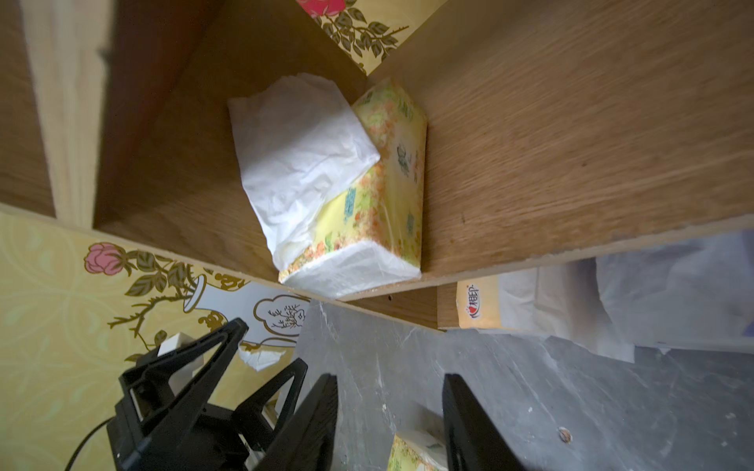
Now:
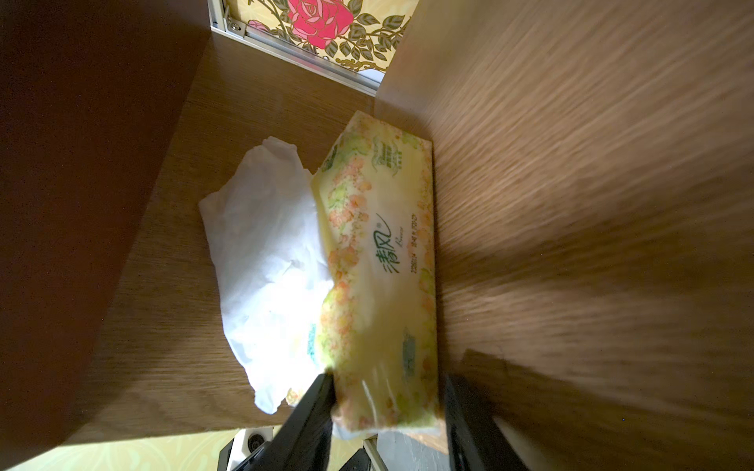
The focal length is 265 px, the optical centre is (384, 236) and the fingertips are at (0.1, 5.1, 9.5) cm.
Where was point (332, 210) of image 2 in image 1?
[371, 125]
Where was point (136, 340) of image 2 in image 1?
[166, 173]
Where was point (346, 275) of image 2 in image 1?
[382, 161]
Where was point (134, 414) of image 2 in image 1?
[159, 230]
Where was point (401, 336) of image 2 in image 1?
[407, 212]
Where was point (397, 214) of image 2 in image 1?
[409, 144]
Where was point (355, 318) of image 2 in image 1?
[386, 186]
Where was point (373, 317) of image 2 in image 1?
[395, 192]
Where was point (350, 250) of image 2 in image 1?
[384, 149]
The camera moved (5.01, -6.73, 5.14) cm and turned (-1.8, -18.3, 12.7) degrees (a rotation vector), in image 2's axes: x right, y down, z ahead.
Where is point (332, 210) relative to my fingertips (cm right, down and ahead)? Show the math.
Match in image 1: (371, 125)
Lens distortion: small
Without the rotation = (371, 125) rotated by (1.8, 18.3, -12.7) degrees = (431, 109)
Parallax in y = 109 - 210 = -101 px
Pixels from centre = 109 - 236 = -127 px
Depth = (focal length * move down - pixels from centre * move ahead) / parallax = (265 * (-6.73) - (-127) * 5.14) / (-101) = (-1783.45 - (-652.78)) / (-101) = -1130.67 / (-101) = 11.2 cm
Right of the camera = (x - centre x) * depth / focal length = (332 - 384) * 11.2 / 265 = -2.2 cm
Down from the camera = (y - centre y) * depth / focal length = (210 - 236) * 11.2 / 265 = -1.1 cm
Offset = (right, down, depth) - fingertips = (-2.2, -1.1, 11.2) - (0.1, 5.1, 9.5) = (-2.3, -6.2, 1.7) cm
Would the fingertips close on that exact spot? no
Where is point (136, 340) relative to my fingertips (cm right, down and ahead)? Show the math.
Match in image 1: (166, 173)
Lens distortion: small
Without the rotation = (166, 173) rotated by (1.8, 18.3, -12.7) degrees = (273, 209)
Parallax in x = 273 - 136 = 137 px
Pixels from centre = 273 - 384 = -111 px
Depth = (focal length * move right - pixels from centre * move ahead) / parallax = (265 * 5.01 - (-111) * 5.14) / 137 = (1327.65 - (-570.54)) / 137 = 1898.19 / 137 = 13.9 cm
Right of the camera ~ -13.1 cm
Down from the camera ~ 5.1 cm
Offset = (right, down, depth) - fingertips = (-13.1, 5.1, 13.9) - (0.1, 5.1, 9.5) = (-13.2, 0.0, 4.4) cm
Would the fingertips close on that exact spot? no
